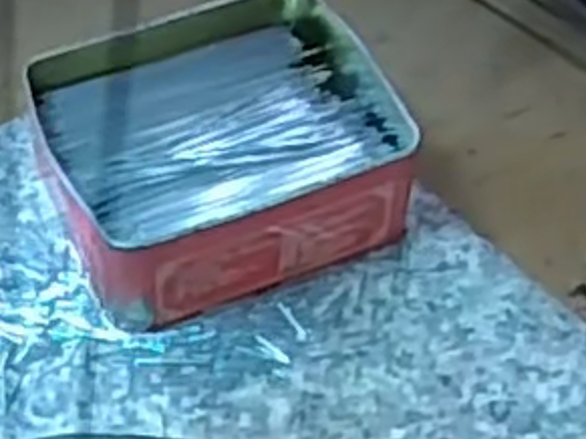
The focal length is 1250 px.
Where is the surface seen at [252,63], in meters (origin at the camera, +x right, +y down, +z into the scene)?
(-0.016, -0.061, 0.484)

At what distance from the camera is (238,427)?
41.4cm

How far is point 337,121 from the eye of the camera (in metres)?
0.468

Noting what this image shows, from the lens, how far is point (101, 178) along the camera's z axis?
443mm

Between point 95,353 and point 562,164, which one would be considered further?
point 562,164

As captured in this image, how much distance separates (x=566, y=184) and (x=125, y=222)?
198mm

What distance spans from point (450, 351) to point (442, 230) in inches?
2.07

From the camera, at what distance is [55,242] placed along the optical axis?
17.86 inches

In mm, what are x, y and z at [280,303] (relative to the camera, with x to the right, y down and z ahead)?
(-4, 29, 444)

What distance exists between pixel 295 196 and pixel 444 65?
175mm

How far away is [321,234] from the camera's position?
17.24 inches

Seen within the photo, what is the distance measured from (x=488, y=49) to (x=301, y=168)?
0.568 ft

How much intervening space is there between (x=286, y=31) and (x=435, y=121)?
9.1 centimetres

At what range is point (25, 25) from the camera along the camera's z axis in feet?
1.865

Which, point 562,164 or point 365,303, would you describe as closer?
point 365,303

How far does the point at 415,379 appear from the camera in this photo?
0.428 metres

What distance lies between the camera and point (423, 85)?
0.562 m

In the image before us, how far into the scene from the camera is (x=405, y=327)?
1.450 ft

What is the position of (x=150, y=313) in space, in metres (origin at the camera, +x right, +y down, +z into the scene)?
(-0.049, 0.032, 0.429)

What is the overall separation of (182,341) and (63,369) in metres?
0.041
